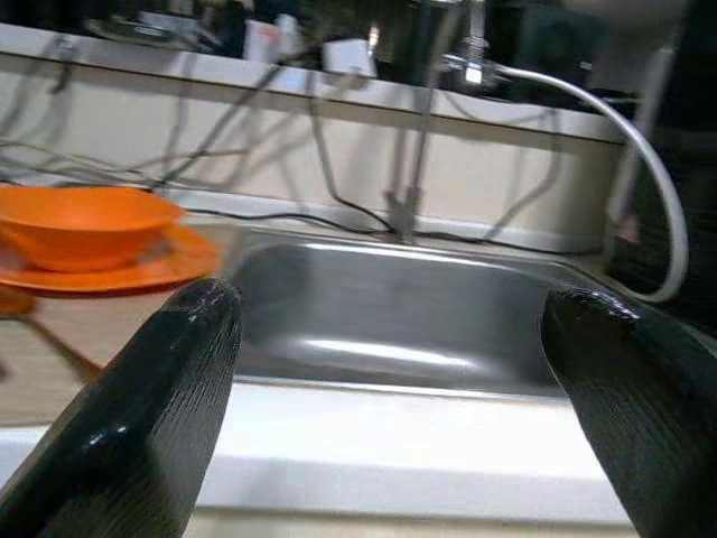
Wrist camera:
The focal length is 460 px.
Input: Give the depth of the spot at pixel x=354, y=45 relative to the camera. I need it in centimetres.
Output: about 62.7 centimetres
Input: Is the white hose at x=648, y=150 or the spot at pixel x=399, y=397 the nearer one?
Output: the spot at pixel x=399, y=397
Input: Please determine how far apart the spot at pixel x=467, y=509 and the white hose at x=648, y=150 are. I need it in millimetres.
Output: about 424 millimetres
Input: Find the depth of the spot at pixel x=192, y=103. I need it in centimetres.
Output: about 66.7 centimetres
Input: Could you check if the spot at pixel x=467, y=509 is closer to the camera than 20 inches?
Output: yes
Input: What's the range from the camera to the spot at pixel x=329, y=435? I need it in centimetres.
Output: about 25.5 centimetres
